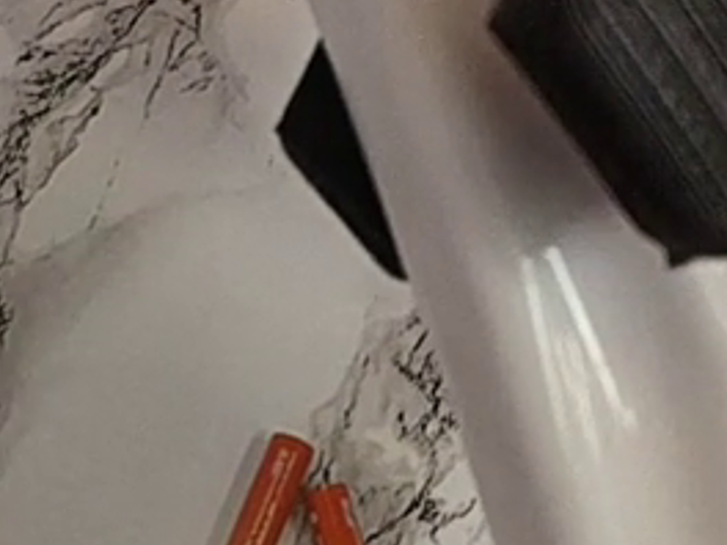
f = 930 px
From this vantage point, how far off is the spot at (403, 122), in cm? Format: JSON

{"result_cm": 4.8}

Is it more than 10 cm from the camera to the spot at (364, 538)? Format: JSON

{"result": true}

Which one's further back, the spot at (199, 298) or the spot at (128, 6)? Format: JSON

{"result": "spot at (128, 6)"}

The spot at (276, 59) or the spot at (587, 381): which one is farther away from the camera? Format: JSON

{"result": "spot at (276, 59)"}

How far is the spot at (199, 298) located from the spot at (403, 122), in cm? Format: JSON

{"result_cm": 17.5}

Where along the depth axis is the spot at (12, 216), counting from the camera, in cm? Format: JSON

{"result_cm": 21.6}

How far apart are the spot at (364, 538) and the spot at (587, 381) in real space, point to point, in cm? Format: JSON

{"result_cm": 16.5}

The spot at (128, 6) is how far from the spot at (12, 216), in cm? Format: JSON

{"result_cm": 7.3}

